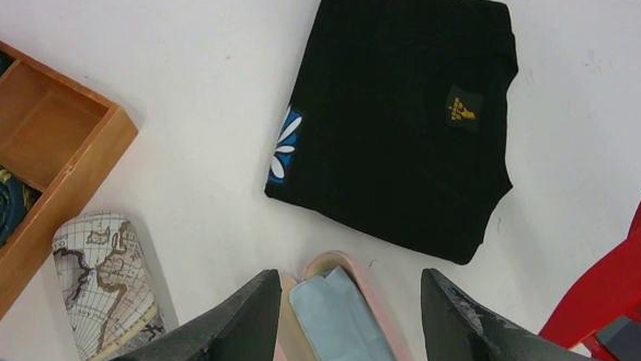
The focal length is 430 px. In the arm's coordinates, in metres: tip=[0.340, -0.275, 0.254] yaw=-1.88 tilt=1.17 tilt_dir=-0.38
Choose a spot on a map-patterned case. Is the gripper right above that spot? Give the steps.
Map-patterned case: pixel (109, 283)
Going straight down, the gripper lands at: (307, 321)
Gap right in the picture ≈ -0.152 m
Gap up in the picture ≈ 0.025 m
Picture right, in the arm's axes = (cos(yaw), sin(yaw)) = (cos(-1.88), sin(-1.88)) = (-0.304, -0.953)
Picture up, in the arm's axes = (-sin(yaw), cos(yaw)) = (0.953, -0.304)
Move = gap right × picture right + gap up × picture up = -0.152 × (-0.304, -0.953) + 0.025 × (0.953, -0.304) = (0.070, 0.137) m
Target = tip + move = (0.340, -0.275) + (0.070, 0.137) = (0.410, -0.138) m
Length of the move = √(0.070² + 0.137²) = 0.154 m
Lined up (within 0.02 m)? 0.154 ≥ 0.02, so no
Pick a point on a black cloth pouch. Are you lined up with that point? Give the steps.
Black cloth pouch: pixel (403, 114)
Going straight down, the gripper lands at: (307, 321)
Gap right in the picture ≈ 0.087 m
Gap up in the picture ≈ 0.194 m
Picture right, in the arm's axes = (cos(yaw), sin(yaw)) = (cos(-1.88), sin(-1.88)) = (-0.304, -0.953)
Picture up, in the arm's axes = (-sin(yaw), cos(yaw)) = (0.953, -0.304)
Move = gap right × picture right + gap up × picture up = 0.087 × (-0.304, -0.953) + 0.194 × (0.953, -0.304) = (0.158, -0.142) m
Target = tip + move = (0.340, -0.275) + (0.158, -0.142) = (0.498, -0.417) m
Length of the move = √(0.158² + (-0.142)²) = 0.212 m
Lined up (within 0.02 m)? 0.212 ≥ 0.02, so no
